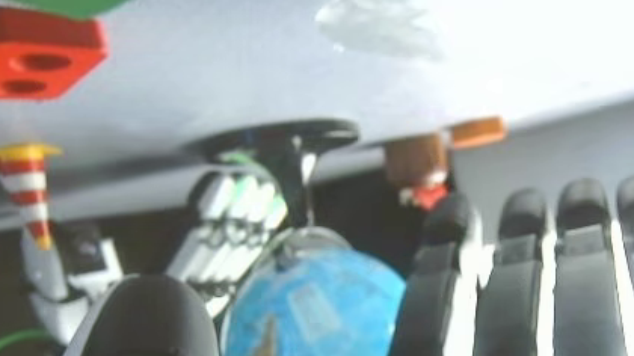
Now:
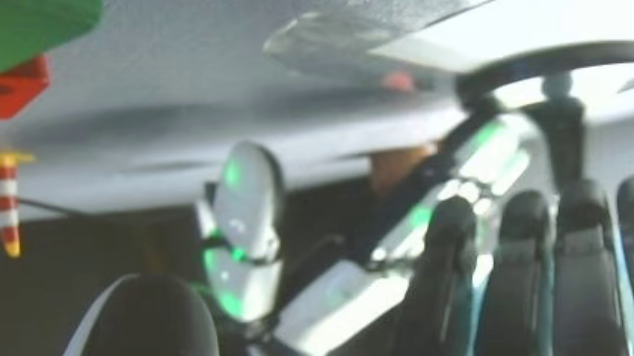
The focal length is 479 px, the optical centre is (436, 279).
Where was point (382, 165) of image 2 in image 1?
[397, 154]
